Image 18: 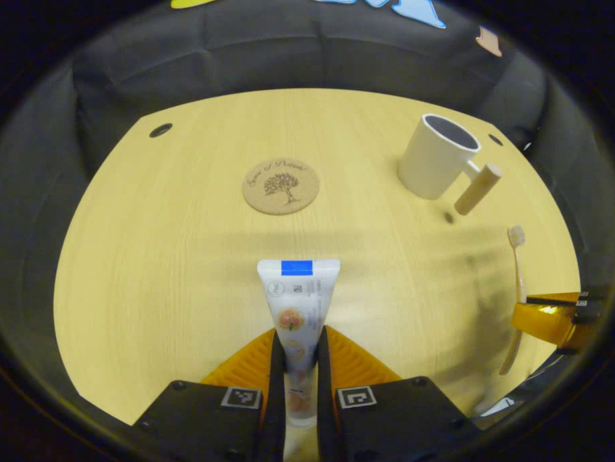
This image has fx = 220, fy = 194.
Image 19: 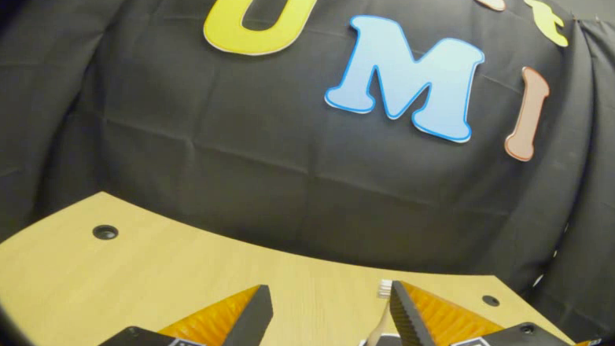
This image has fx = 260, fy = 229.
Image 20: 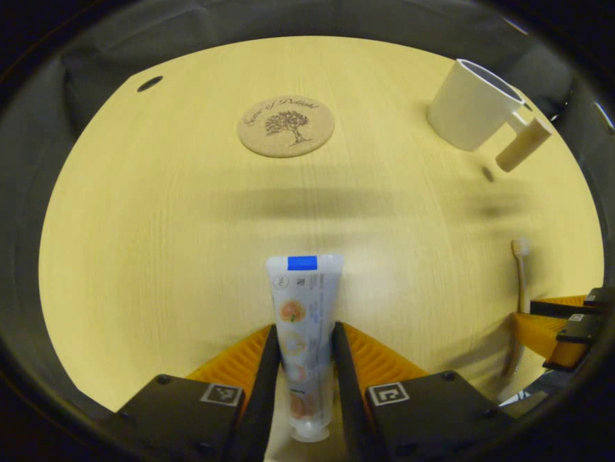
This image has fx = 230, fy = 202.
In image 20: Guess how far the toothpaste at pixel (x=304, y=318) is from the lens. 11.8 centimeters
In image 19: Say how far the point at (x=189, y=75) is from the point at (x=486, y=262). 128.3 centimeters
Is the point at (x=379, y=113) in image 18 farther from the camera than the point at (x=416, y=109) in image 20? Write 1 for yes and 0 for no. 1
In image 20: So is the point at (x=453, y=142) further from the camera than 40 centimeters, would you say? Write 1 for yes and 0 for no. 0
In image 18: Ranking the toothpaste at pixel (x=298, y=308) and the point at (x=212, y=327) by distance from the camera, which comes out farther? the point at (x=212, y=327)
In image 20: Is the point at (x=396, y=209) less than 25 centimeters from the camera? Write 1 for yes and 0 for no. 1
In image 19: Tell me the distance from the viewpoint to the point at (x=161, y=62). 66.1 centimeters
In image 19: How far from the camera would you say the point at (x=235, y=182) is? 71.0 centimeters
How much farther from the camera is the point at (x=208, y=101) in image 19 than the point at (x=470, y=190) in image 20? 49.0 centimeters
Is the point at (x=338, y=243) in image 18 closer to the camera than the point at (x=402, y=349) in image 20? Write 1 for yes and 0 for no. 0
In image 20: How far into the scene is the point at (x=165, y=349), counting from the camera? 14.4 centimeters
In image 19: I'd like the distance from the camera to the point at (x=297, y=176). 70.5 centimeters
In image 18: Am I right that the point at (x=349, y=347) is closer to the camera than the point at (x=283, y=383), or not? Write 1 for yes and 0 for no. 0
